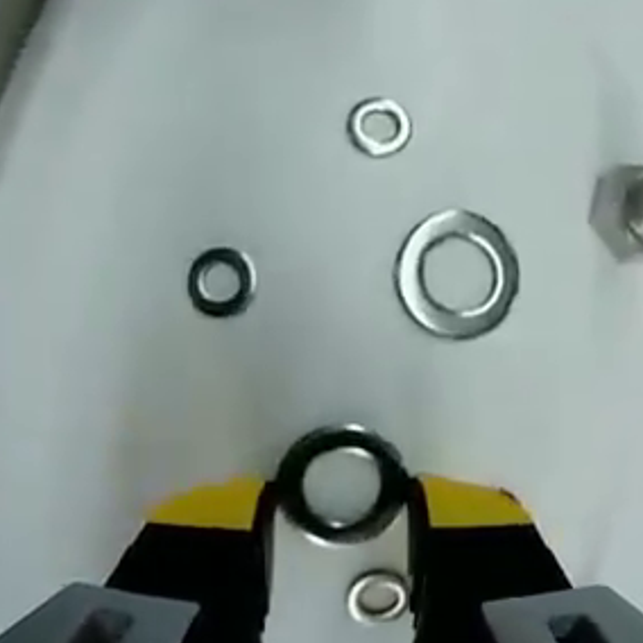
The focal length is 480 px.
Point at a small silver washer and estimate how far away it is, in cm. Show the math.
Position in the image: (379, 107)
Opposite edges: (349, 127), (410, 127)
Apparent span = 410 - 349 = 61 px
Real span ≈ 1.9 cm
Distance = focal length × real span / apparent span = 480 × 1.9 / 61 = 15.0 cm
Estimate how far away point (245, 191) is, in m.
0.140
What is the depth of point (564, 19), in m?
0.150
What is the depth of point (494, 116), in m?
0.143
